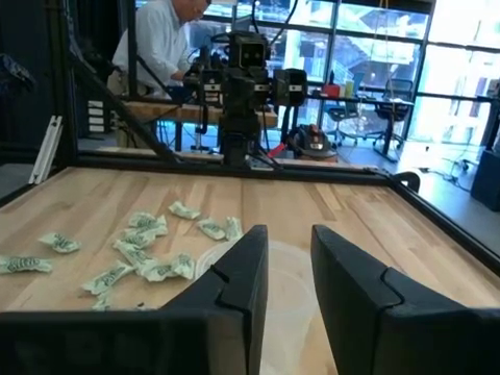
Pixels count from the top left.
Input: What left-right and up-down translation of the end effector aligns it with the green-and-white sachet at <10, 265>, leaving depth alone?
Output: Jog 0.295 m to the left and 0.159 m down.
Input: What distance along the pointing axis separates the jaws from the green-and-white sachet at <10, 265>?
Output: The green-and-white sachet at <10, 265> is 0.223 m ahead.
